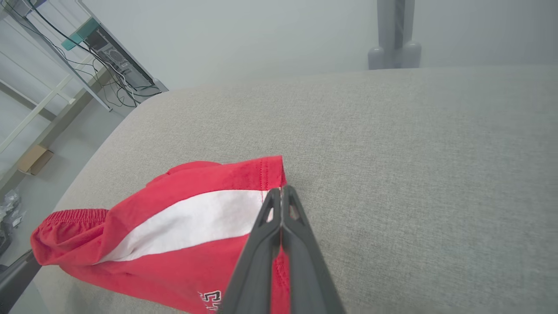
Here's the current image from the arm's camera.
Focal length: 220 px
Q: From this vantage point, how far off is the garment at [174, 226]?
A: Roughly 16.5 cm.
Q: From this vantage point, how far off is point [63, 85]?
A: It's about 182.1 cm away.
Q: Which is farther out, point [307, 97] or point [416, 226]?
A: Point [307, 97] is further.
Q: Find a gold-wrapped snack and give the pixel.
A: I can't spot any gold-wrapped snack.
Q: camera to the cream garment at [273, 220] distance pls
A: I can't tell, because I don't see any cream garment.
